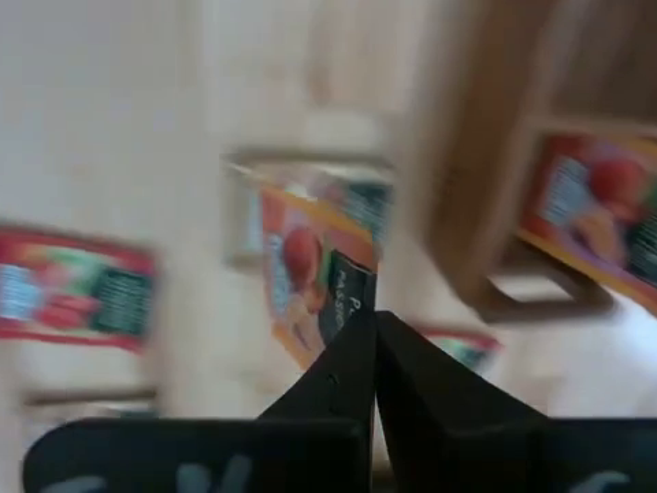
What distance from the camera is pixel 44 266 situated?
7.90 inches

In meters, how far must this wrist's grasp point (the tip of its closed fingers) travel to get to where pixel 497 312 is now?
0.097

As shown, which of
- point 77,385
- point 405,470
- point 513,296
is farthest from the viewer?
point 77,385

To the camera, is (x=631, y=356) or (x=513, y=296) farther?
(x=631, y=356)

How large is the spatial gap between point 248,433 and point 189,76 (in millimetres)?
165

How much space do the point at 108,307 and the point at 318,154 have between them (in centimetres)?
12.8

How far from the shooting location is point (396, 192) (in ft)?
0.712

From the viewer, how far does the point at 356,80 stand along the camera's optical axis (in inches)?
7.25

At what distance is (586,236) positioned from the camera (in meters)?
0.197

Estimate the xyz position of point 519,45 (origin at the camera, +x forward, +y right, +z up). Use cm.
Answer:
(15.6, 6.7, 7.1)

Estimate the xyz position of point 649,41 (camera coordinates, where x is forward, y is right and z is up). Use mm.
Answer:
(181, 132, 84)

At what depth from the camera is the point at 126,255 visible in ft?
0.678

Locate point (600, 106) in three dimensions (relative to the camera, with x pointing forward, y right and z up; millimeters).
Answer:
(189, 116, 60)

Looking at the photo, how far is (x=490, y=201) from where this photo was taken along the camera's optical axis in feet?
0.573

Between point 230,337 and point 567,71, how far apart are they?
209mm

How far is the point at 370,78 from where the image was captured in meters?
0.185

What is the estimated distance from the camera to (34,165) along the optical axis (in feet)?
0.585

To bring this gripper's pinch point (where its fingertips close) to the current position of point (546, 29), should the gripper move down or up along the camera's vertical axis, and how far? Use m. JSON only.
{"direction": "up", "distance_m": 0.090}

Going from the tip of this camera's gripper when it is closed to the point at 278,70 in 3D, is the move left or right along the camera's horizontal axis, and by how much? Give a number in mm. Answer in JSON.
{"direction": "left", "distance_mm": 31}

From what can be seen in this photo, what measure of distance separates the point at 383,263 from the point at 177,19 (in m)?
0.147

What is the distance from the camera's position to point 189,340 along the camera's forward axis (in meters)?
0.243

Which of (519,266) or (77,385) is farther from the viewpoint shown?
(77,385)

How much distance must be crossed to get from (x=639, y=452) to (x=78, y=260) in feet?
0.714

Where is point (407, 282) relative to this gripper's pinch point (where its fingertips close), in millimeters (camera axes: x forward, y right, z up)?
(141, 33, -1)

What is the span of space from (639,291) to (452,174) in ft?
0.306

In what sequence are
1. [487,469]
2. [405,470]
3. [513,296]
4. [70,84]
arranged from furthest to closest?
[513,296] → [70,84] → [405,470] → [487,469]

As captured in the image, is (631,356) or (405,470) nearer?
(405,470)
